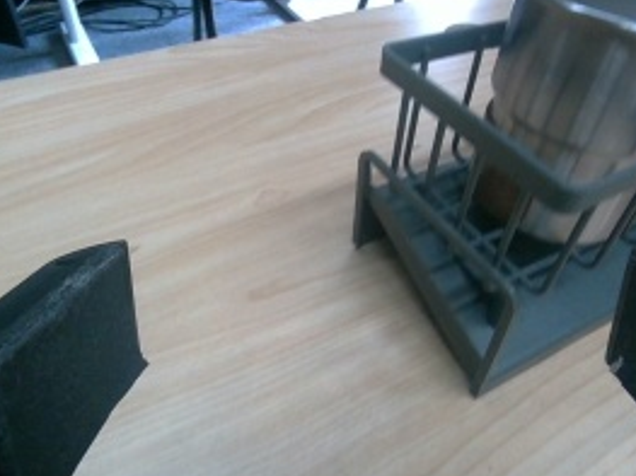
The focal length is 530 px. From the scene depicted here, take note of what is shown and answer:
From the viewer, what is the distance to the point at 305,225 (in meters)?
0.270

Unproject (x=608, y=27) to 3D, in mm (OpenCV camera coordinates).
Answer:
(78, -57, 141)

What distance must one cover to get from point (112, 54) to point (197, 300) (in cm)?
163.7

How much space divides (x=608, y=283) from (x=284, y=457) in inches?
6.14

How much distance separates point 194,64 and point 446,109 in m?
0.271

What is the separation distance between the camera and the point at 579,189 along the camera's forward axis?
13.6 centimetres

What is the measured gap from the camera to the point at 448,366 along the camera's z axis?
0.702 ft

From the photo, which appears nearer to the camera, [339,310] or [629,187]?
[629,187]

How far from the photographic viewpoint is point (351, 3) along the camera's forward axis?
183.3 centimetres

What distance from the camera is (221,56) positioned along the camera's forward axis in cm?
39.7

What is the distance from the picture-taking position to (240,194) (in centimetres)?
28.6

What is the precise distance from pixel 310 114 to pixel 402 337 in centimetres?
17.7

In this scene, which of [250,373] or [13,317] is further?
[250,373]

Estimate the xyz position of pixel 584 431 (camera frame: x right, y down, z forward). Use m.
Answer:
(0.101, 0.074, 0.196)

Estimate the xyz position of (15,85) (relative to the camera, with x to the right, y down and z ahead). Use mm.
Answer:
(-204, -103, 358)

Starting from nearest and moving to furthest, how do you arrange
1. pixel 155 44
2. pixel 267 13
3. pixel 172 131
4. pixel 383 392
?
pixel 383 392, pixel 172 131, pixel 155 44, pixel 267 13

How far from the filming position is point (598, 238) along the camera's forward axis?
0.199 m

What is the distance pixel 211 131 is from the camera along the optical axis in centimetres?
32.7

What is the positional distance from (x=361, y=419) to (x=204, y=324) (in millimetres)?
77

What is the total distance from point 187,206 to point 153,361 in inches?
3.68

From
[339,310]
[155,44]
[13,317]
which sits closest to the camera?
[13,317]

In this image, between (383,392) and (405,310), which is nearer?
(383,392)

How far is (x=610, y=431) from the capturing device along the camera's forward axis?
19.6cm
